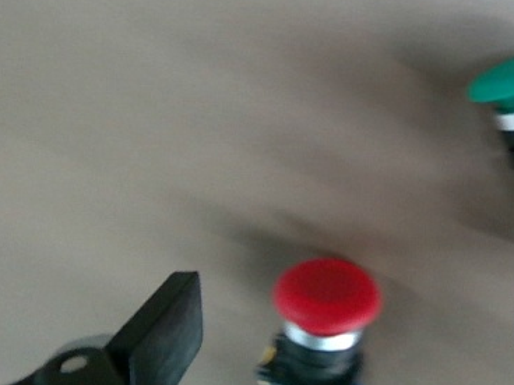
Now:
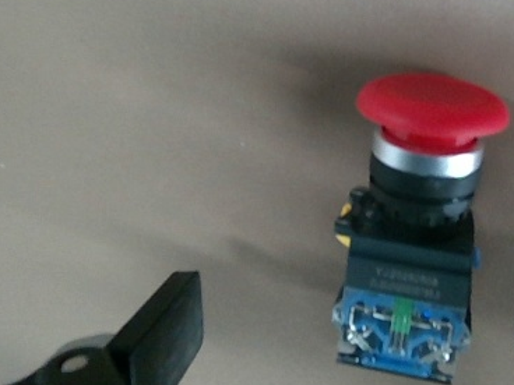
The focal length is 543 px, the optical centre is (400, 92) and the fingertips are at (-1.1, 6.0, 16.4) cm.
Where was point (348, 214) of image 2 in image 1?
[270, 361]
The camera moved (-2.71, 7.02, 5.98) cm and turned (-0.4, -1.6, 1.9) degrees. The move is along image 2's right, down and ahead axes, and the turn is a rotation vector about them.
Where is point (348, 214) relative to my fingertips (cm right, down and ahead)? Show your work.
Match in image 1: (270, 361)
Lens distortion: small
Without the rotation = (270, 361) rotated by (0.4, 1.6, -1.9) degrees = (295, 359)
Parallax in y = 359 − 214 = 145 px
Pixels from centre = 359 − 92 = 267 px
Depth = (focal length × move down − pixels from centre × move ahead) / parallax = (543 × 7.02 − 267 × 5.98) / 145 = (3811.86 − 1596.66) / 145 = 2215.2 / 145 = 15.3 cm
Right of the camera = (x − centre x) × depth / focal length = (348 − 400) × 15.3 / 543 = -1.5 cm
Down from the camera = (y − centre y) × depth / focal length = (214 − 92) × 15.3 / 543 = 3.4 cm
From the fingertips = (right, down, depth) − fingertips = (-1.5, 3.4, 15.3) − (-1.1, 6.0, 16.4) = (-0.4, -2.6, -1.1) cm
Between the fingers? no
